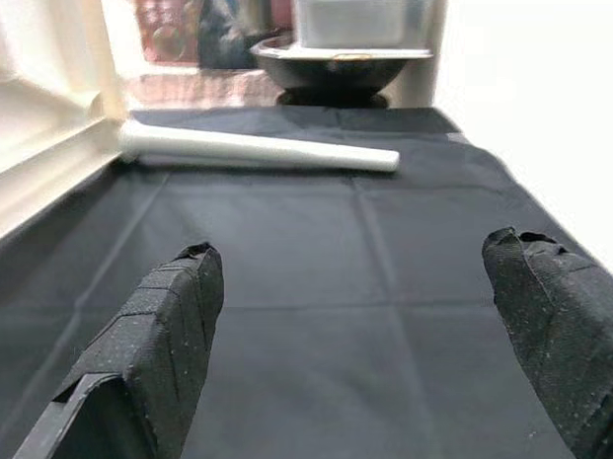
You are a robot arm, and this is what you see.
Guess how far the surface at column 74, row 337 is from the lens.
~25.7 cm
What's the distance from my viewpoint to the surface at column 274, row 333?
~27.1 cm
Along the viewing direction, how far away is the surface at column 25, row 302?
~28.0 cm
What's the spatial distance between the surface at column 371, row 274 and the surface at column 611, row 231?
~24.8 cm
